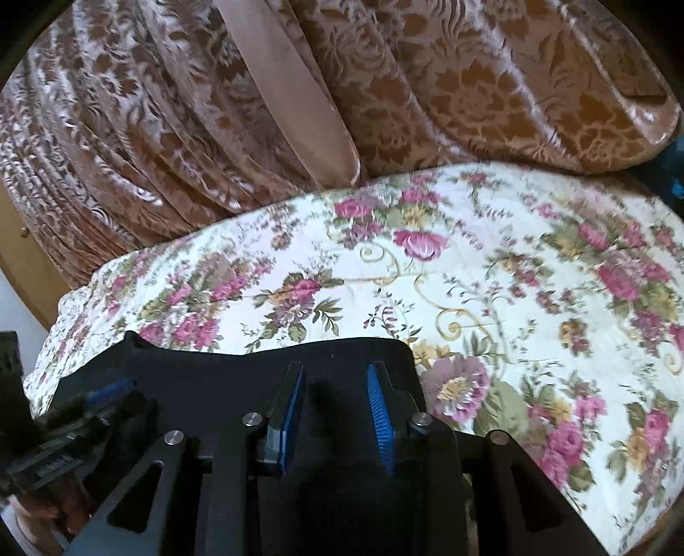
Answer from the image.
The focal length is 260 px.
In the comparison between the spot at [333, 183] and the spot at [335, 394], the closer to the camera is the spot at [335, 394].
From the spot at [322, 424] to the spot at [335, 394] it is 1.9 centimetres.
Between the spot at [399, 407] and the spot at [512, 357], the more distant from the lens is the spot at [512, 357].
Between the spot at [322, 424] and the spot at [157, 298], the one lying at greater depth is the spot at [157, 298].
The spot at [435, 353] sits 19.2 centimetres from the camera.
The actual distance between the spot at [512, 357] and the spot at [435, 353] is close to 6.4 centimetres.
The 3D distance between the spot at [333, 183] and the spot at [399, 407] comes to 43.9 centimetres.
